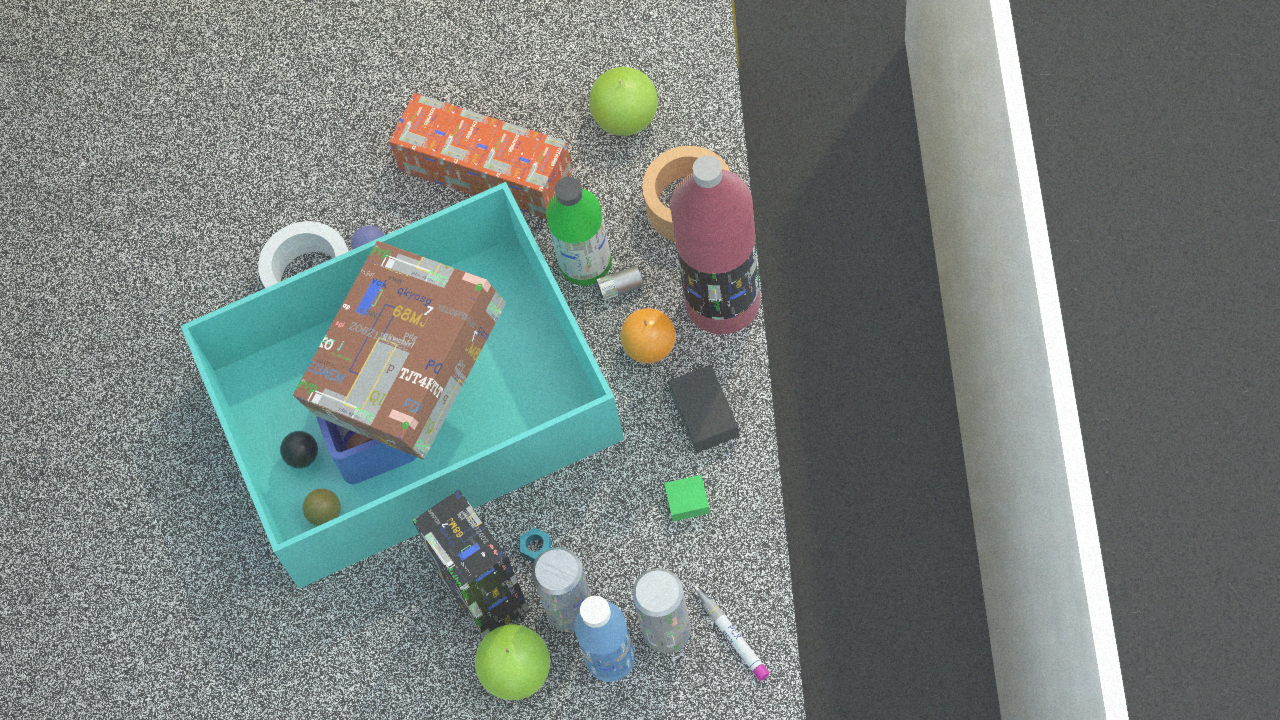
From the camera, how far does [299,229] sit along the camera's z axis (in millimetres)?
2651

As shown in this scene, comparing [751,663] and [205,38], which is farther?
[205,38]

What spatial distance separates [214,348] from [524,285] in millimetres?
365

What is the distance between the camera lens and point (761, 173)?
11.505ft

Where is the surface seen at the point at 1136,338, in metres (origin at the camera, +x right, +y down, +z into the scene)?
(0.734, -0.032, 3.337)

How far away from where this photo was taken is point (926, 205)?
136.17 inches

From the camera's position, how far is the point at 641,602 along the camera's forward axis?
233.2 cm

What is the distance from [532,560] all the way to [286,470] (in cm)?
30.9

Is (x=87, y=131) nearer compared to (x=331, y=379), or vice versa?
(x=331, y=379)

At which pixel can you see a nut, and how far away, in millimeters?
[531, 537], 2505 millimeters

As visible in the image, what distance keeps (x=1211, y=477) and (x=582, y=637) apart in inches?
49.87

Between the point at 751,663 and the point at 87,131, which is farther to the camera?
the point at 87,131

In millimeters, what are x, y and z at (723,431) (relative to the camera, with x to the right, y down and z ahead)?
(93, 80, 2517)

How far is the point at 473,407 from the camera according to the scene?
101.78 inches

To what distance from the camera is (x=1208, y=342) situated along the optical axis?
332.4 cm

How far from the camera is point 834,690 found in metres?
3.153

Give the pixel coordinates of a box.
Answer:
(703, 408)

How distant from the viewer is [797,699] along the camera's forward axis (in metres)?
2.413

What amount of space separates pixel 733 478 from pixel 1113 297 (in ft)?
3.478
